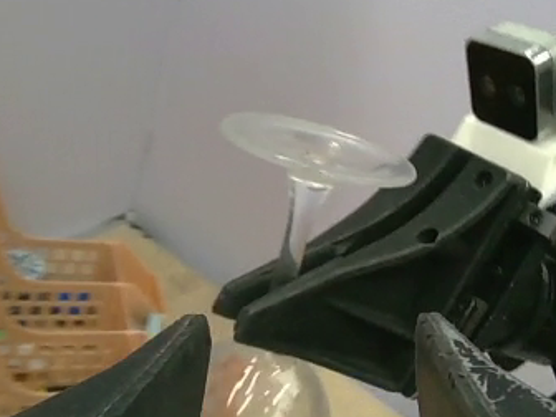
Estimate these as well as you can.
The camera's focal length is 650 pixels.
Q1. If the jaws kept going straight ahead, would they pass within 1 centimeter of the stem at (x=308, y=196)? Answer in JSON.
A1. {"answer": false}

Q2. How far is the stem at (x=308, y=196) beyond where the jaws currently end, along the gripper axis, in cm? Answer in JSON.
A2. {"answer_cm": 6.9}

